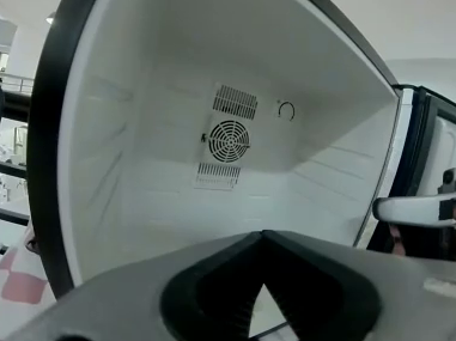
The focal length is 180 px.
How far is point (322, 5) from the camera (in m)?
0.14
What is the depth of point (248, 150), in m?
0.39
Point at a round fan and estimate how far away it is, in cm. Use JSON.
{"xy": [226, 141], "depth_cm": 35.6}
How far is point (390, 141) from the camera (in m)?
0.27
